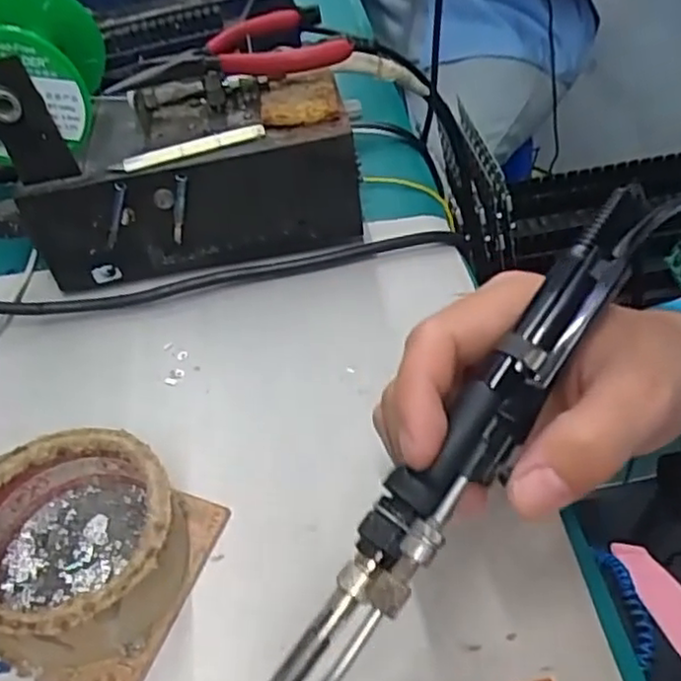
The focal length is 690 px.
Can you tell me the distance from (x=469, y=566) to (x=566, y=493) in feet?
0.251

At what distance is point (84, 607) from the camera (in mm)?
230

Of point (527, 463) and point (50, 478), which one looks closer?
point (527, 463)

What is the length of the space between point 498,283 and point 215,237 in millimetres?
187

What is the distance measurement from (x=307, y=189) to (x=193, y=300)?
8.8cm

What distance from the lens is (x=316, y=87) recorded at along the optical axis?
377mm

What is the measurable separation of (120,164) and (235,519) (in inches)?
7.47

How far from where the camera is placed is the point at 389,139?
474 mm

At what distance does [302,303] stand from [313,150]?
81 mm

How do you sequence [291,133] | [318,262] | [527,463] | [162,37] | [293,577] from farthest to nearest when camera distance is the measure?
[162,37] → [318,262] → [291,133] → [293,577] → [527,463]

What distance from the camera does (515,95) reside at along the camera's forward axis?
99.8 cm

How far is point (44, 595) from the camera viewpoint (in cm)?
27.3

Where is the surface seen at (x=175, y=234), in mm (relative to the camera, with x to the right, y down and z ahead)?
(-90, -58, 371)

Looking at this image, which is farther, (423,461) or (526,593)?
(526,593)

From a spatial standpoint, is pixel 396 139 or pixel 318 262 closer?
pixel 318 262

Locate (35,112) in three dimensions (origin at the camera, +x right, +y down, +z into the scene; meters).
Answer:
(-0.147, -0.110, 0.328)

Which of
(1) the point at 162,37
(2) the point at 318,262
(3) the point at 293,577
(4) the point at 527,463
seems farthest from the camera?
(1) the point at 162,37

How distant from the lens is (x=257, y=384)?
34.7 cm

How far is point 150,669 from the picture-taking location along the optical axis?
25.6cm

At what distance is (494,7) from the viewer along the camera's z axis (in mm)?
954

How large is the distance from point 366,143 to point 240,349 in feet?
0.619

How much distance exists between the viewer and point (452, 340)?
0.226 meters

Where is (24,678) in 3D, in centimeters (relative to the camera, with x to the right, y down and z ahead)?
(-12.2, 13.0, 25.5)
